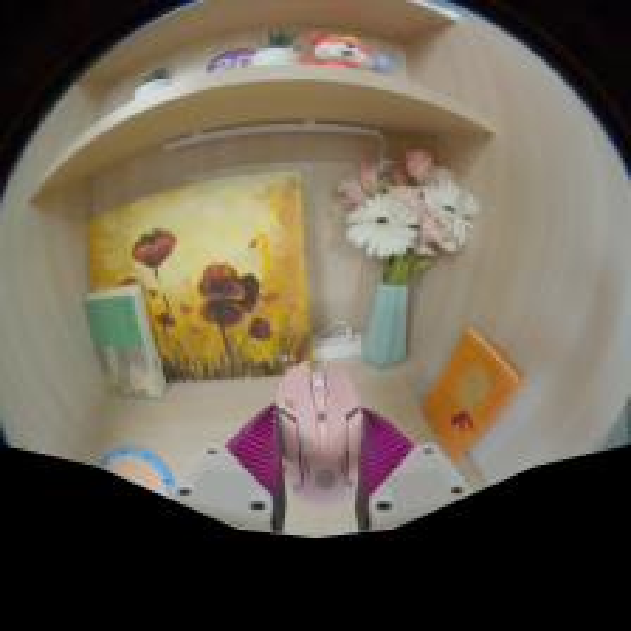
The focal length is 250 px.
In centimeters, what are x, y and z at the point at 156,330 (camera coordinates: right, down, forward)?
(-33.1, 3.4, 43.3)

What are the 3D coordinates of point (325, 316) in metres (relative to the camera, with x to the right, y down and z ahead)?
(0.022, 0.005, 0.580)

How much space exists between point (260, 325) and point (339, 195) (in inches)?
11.75

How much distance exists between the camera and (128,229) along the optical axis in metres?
0.356

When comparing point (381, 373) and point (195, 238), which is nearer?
point (195, 238)

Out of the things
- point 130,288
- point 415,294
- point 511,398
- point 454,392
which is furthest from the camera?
point 415,294

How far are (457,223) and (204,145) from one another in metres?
0.468

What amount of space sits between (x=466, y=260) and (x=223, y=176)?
17.93 inches

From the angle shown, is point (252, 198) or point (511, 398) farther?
point (252, 198)

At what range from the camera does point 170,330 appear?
437 mm

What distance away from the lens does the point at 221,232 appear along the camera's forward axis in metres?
0.393

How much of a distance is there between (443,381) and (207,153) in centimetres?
59.5

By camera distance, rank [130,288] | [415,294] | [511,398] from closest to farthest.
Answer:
[511,398]
[130,288]
[415,294]

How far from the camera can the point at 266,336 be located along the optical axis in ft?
1.543

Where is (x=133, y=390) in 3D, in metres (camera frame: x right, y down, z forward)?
(-0.410, 0.170, 0.419)

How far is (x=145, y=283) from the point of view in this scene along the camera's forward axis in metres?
0.398

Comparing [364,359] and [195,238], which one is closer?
[195,238]

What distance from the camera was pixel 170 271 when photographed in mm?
400

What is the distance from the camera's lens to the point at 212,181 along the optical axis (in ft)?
1.177

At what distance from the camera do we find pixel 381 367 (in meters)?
0.526

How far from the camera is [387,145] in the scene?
40.2 cm

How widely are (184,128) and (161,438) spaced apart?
1.777 ft

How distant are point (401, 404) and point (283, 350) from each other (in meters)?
0.259
